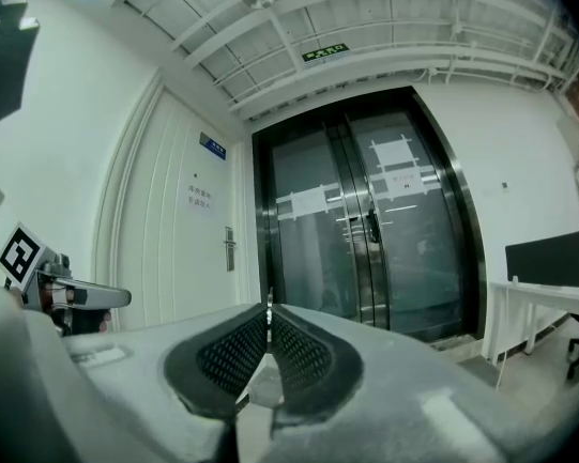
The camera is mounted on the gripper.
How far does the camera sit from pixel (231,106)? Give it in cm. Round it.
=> Maybe 124 centimetres.
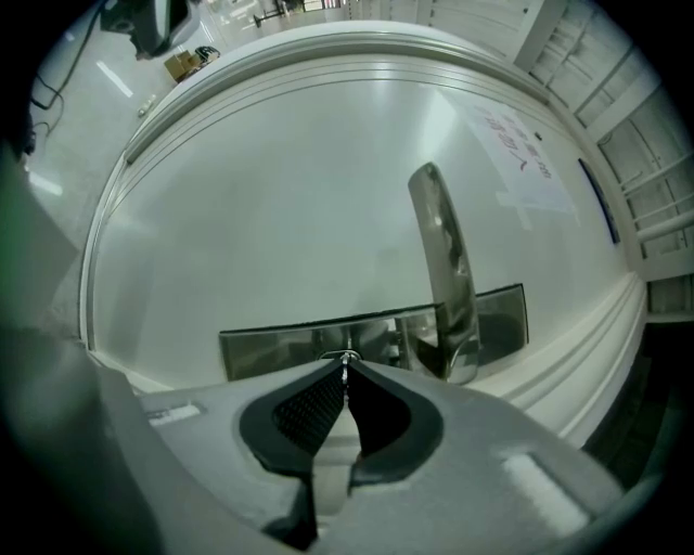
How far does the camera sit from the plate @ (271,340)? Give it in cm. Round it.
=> Maybe 13 centimetres.
